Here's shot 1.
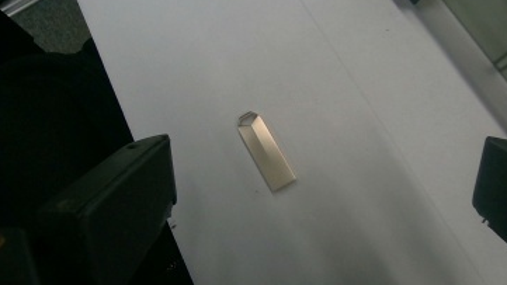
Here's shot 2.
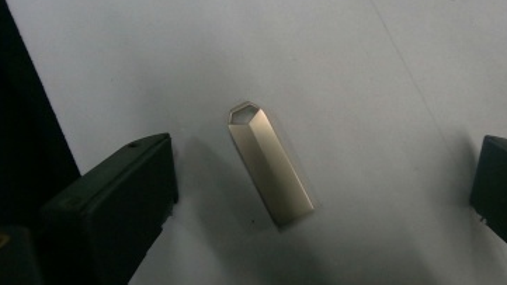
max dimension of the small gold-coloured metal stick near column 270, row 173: 4.0 cm.
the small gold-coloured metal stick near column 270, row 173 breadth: 1.3 cm.
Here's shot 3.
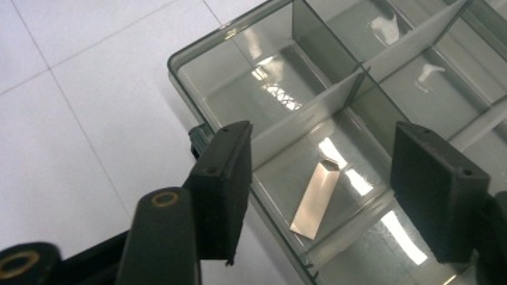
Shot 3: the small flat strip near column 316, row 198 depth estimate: 14.2 cm.
